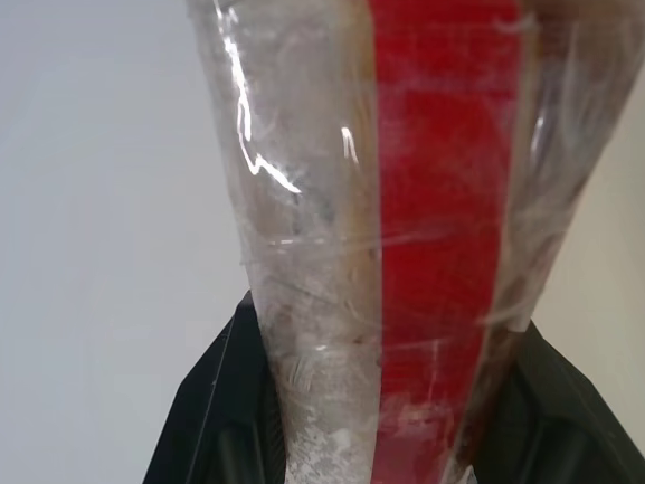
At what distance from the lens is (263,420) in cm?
6.1

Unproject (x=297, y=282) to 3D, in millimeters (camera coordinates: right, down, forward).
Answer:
(-3, 6, 61)

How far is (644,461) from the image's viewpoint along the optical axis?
0.059 meters

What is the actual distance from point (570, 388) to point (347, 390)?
0.107 ft

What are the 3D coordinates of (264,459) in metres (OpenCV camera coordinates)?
(-0.008, 0.031, 0.062)

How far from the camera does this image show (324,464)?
2.75 inches

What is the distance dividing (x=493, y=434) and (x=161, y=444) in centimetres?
4.8

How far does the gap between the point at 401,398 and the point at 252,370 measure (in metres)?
0.022

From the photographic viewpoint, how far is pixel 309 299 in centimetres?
6.1

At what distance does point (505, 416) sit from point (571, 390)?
0.011 meters

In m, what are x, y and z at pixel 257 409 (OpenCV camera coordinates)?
(-0.009, 0.023, 0.059)

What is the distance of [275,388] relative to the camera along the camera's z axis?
0.067m

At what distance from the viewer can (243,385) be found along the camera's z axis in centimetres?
6.1

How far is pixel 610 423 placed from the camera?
0.062m

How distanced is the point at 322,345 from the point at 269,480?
2.3 centimetres

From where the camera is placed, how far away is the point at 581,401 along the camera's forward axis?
0.062 metres

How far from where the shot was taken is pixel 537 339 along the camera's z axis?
6.6 centimetres

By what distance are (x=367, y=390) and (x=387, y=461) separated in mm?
14
